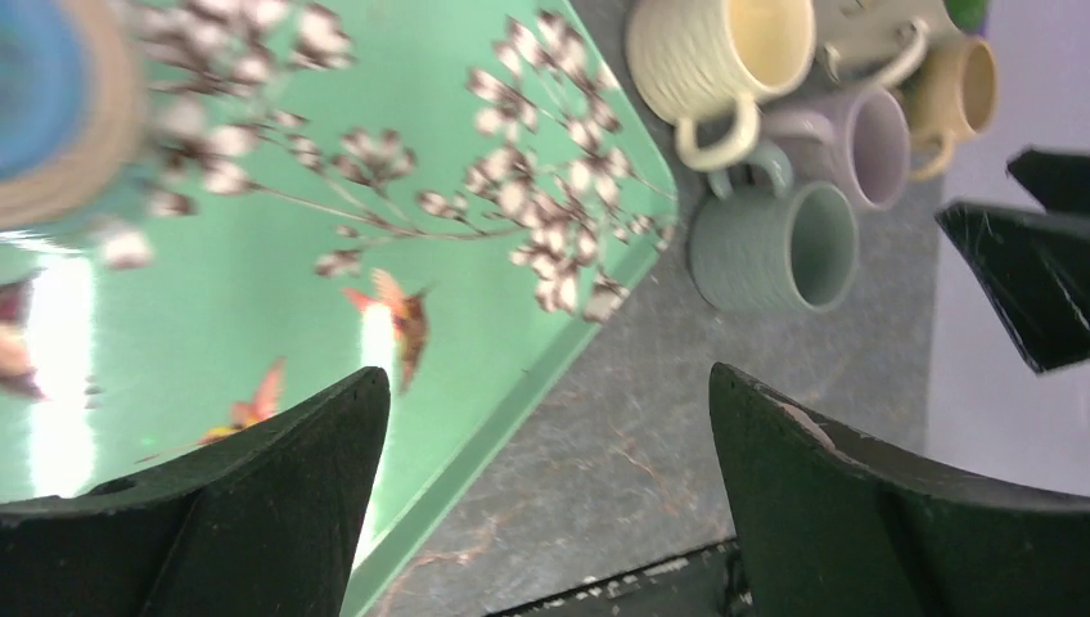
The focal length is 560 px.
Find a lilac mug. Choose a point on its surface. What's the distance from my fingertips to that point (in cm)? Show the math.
Where the fingertips would meet: at (546, 380), depth ≈ 14.9 cm
Lilac mug: at (838, 131), depth ≈ 40.4 cm
Ahead = object depth - fingertip depth = 40.4 - 14.9 = 25.5 cm
Right of the fingertips ≈ 21.0 cm
Down from the fingertips ≈ -14.9 cm
Distance = sqrt(ahead^2 + right^2 + down^2) = sqrt(25.5^2 + 21.0^2 + (-14.9)^2) = 36.2 cm
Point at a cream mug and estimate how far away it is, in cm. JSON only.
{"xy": [951, 93], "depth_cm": 48.5}
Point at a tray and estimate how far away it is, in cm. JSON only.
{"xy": [402, 217], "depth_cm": 30.9}
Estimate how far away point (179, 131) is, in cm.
25.1
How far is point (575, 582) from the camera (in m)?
0.398
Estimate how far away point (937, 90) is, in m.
0.491
